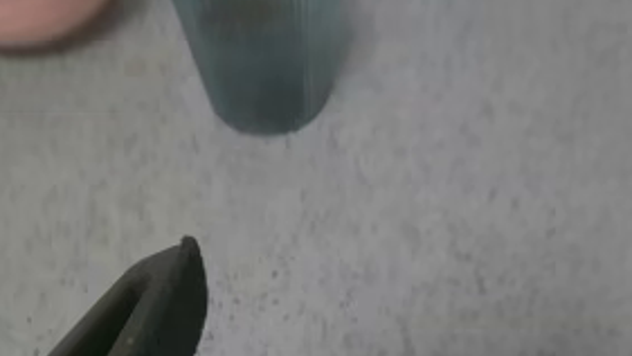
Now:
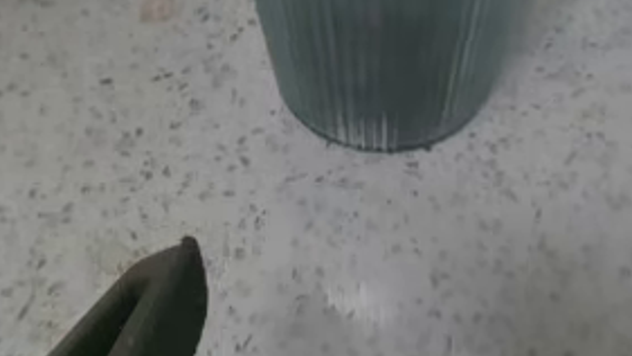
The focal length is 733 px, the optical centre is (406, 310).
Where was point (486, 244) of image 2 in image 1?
[330, 179]
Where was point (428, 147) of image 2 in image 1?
[296, 131]
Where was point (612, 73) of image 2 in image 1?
[399, 81]
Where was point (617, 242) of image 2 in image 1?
[399, 171]
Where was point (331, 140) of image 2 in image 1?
[242, 132]
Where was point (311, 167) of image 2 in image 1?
[233, 148]
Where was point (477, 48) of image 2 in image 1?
[313, 77]
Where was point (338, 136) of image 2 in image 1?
[246, 129]
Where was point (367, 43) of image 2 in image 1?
[254, 80]
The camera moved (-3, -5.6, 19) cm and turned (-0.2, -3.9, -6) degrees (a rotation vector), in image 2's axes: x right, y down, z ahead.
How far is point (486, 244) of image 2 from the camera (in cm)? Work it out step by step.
Match in image 1: (330, 179)
Lens distortion: small
With the camera's turn undone = (330, 179) rotated by (0.2, 3.9, 6) degrees = (394, 172)
Shift in x = 394 - 486 = -92 px
Pixels from centre = 394 - 406 = -12 px
Depth = (focal length * move right - pixels from centre * move ahead) / shift = (733 * (-3) - (-12) * 19) / (-92) = (-2199 - (-228)) / (-92) = -1971 / (-92) = 21.4 cm
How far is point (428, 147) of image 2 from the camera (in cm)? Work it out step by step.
Match in image 1: (296, 131)
Lens distortion: small
With the camera's turn undone = (296, 131) rotated by (0.2, 3.9, 6) degrees = (366, 122)
Shift in x = 366 - 428 = -62 px
Pixels from centre = 366 - 406 = -40 px
Depth = (focal length * move right - pixels from centre * move ahead) / shift = (733 * (-3) - (-40) * 19) / (-62) = (-2199 - (-760)) / (-62) = -1439 / (-62) = 23.2 cm
